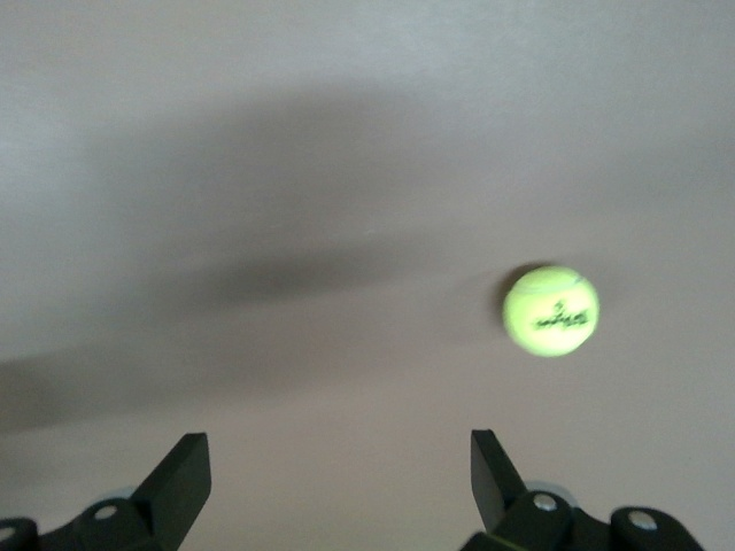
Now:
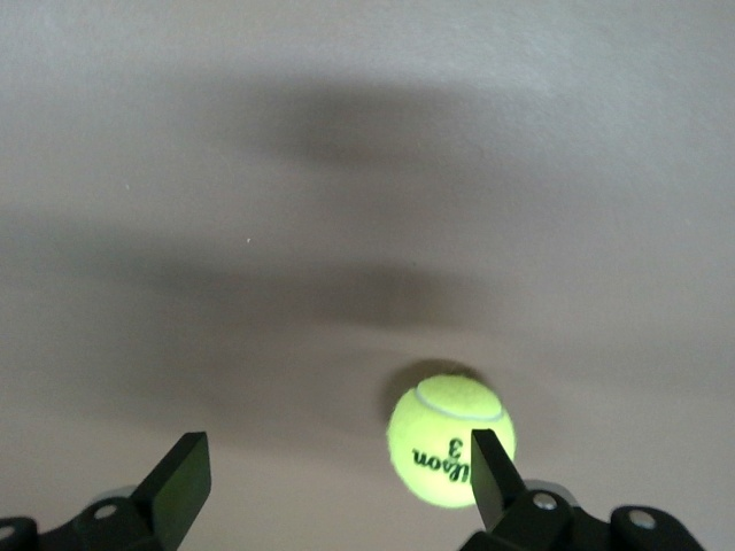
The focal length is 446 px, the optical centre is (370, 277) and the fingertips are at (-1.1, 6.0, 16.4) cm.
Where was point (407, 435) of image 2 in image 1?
[521, 316]
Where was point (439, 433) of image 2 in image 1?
[544, 305]
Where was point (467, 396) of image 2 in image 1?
[552, 276]
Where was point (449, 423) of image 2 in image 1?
[548, 296]
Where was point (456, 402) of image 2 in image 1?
[546, 282]
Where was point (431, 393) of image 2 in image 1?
[526, 285]
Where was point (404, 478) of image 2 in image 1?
[529, 344]
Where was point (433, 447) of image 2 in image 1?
[543, 315]
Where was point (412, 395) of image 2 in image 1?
[514, 292]
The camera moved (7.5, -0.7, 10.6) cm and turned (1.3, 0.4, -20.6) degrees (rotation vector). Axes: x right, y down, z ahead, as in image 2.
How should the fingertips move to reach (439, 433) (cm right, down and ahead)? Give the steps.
In image 1: (544, 305)
Lens distortion: small
Corrected for the turn = (544, 305) rotated by (-1.3, -0.4, 20.6) degrees = (518, 374)
Parallax in x = 518 − 439 = 79 px
Pixels from centre = 518 − 370 = 148 px
Depth = (focal length × move right − pixels from centre × move ahead) ÷ parallax = (446 × 7.5 − 148 × 10.6) ÷ 79 = (3345 − 1568.8) ÷ 79 = 1776.2 ÷ 79 = 22.5 cm
Right of the camera = (x − centre x) × depth ÷ focal length = (439 − 370) × 22.5 ÷ 446 = 3.5 cm
Down from the camera = (y − centre y) × depth ÷ focal length = (433 − 277) × 22.5 ÷ 446 = 7.9 cm
Offset = (right, down, depth) − fingertips = (3.5, 7.9, 22.5) − (-1.1, 6.0, 16.4) = (4.6, 1.9, 6.1) cm
Would closing now pinch that exact spot? no
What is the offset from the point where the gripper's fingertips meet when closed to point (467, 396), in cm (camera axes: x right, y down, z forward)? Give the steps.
In image 1: (552, 276)
Lens distortion: small
Corrected for the turn = (552, 276) rotated by (-1.3, -0.4, 20.6) degrees = (536, 349)
Parallax in x = 536 − 467 = 69 px
Pixels from centre = 536 − 370 = 166 px
Depth = (focal length × move right − pixels from centre × move ahead) ÷ parallax = (446 × 7.5 − 166 × 10.6) ÷ 69 = (3345 − 1759.6) ÷ 69 = 1585.4 ÷ 69 = 23.0 cm
Right of the camera ≈ 5.1 cm
Down from the camera ≈ 6.2 cm
Offset = (right, down, depth) − fingertips = (5.1, 6.2, 23.0) − (-1.1, 6.0, 16.4) = (6.2, 0.2, 6.6) cm
Would closing now pinch that exact spot? no
